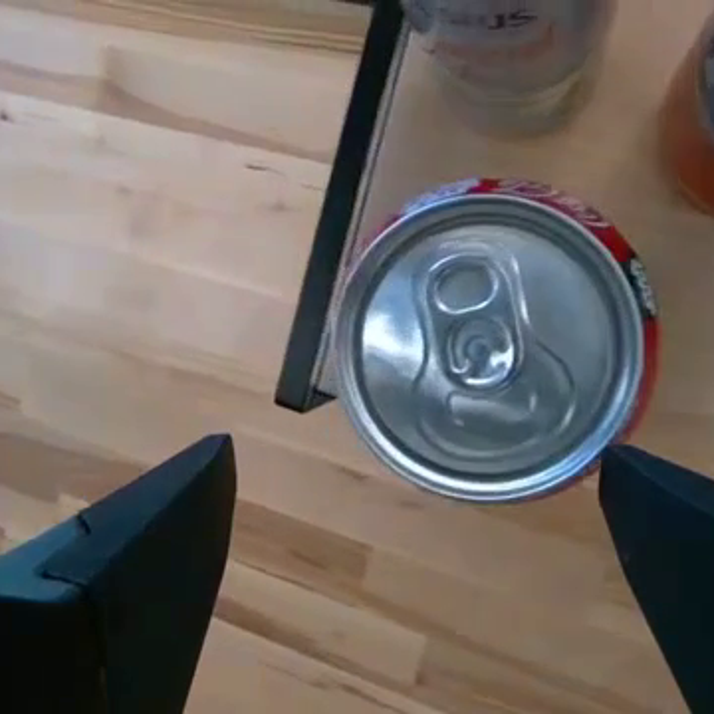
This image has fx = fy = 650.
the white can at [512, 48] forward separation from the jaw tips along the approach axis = 6.7 cm.
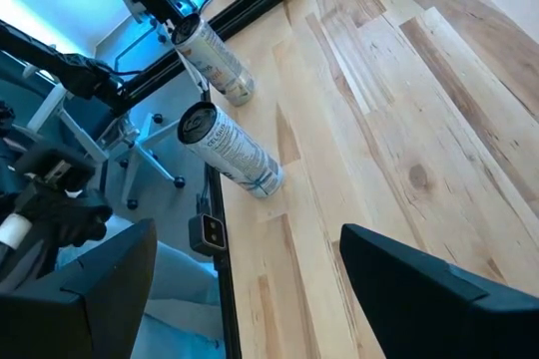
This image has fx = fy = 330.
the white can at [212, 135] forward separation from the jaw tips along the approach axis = 24.4 cm.
